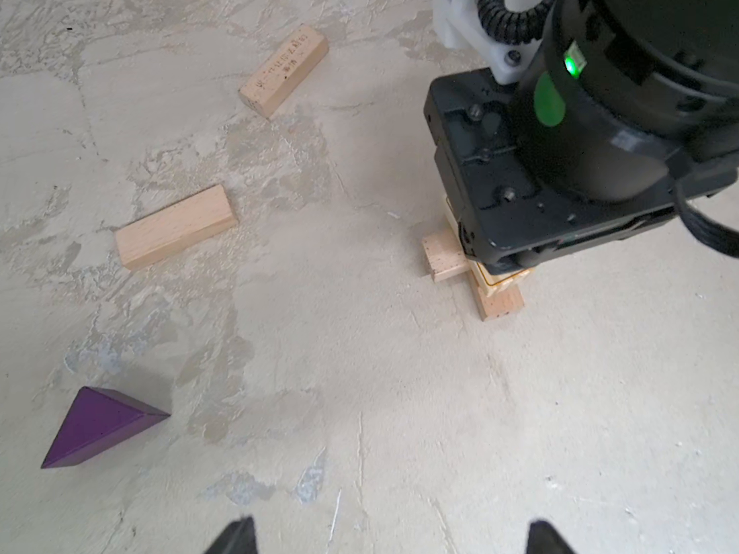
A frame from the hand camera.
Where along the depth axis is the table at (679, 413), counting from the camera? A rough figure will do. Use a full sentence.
From the viewpoint of this photo, the table at (679, 413) is 26 cm away.
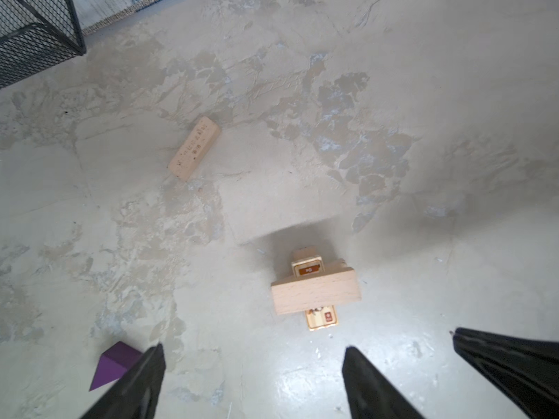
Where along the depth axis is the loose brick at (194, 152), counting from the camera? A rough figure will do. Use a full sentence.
From the viewpoint of this photo, the loose brick at (194, 152) is 27 cm away.
